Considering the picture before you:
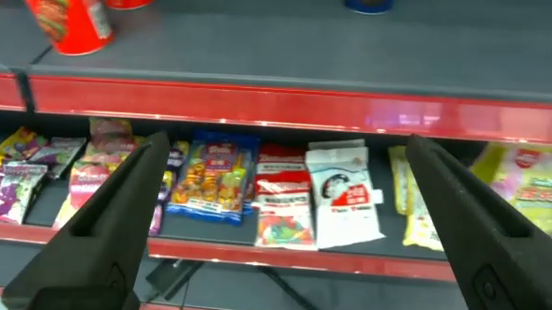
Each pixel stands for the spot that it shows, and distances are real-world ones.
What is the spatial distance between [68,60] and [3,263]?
100.1cm

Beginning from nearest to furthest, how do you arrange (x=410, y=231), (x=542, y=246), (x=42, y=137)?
(x=542, y=246), (x=410, y=231), (x=42, y=137)

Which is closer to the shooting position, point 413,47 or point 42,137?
point 413,47

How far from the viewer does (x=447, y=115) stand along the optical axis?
30.8cm

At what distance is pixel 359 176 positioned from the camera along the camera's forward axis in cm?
68.4

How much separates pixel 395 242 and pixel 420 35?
0.429m

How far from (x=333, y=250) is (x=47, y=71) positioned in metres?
0.555

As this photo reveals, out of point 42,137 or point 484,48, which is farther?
point 42,137

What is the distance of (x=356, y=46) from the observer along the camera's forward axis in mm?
356

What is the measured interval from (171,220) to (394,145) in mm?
567

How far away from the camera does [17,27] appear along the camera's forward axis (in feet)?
1.256

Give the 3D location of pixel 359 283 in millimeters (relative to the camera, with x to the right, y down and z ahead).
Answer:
(263, 406, 974)

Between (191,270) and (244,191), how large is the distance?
0.444m

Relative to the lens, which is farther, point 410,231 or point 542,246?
point 410,231

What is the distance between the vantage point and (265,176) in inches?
27.10

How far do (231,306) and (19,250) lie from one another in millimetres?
725

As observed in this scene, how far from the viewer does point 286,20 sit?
39.9cm

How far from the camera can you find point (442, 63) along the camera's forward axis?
0.333m

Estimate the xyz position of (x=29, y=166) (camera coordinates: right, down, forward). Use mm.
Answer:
(-591, 27, 716)

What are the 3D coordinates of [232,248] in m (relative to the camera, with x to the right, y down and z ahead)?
(-0.088, 0.193, 0.628)

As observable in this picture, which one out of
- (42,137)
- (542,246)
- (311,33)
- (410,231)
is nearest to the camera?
(542,246)

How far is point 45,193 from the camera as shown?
0.711m

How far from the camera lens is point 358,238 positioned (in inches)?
25.01
